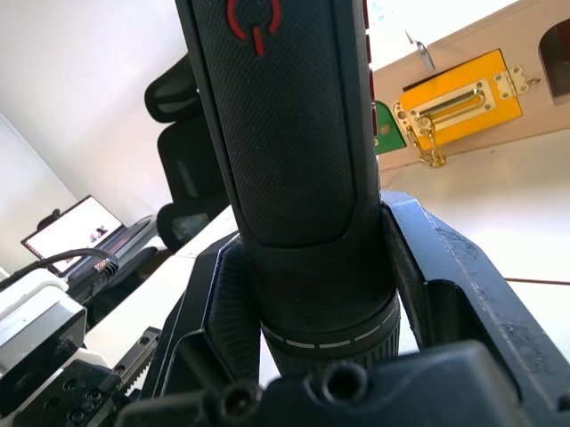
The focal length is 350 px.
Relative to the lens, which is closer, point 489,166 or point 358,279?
point 358,279

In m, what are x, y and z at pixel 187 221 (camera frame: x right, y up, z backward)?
(-0.312, -0.035, -1.096)

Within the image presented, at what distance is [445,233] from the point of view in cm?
6.5

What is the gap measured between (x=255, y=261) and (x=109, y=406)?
5.06 inches

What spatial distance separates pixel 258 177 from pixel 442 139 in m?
0.344

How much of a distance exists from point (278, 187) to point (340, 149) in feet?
0.044

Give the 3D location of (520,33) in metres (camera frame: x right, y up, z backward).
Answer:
(0.192, 0.145, -0.282)

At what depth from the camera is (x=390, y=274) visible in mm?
78

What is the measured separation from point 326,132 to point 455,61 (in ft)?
1.030

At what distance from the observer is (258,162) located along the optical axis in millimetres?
64

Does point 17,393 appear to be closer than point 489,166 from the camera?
Yes

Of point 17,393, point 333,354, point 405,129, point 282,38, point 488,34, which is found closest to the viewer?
point 282,38

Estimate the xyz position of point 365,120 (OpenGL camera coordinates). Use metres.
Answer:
(0.014, 0.016, -0.063)

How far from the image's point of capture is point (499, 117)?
328 millimetres

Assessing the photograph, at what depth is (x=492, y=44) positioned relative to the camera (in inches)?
11.58

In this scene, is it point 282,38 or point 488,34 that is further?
point 488,34

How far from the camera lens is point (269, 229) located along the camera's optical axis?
7.0cm

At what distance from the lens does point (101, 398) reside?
0.147 metres

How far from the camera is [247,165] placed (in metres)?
0.066

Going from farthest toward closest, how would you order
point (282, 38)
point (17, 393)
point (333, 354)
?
1. point (17, 393)
2. point (333, 354)
3. point (282, 38)

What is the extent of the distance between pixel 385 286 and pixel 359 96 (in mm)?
42

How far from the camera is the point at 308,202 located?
0.066 metres

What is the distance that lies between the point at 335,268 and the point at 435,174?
332mm
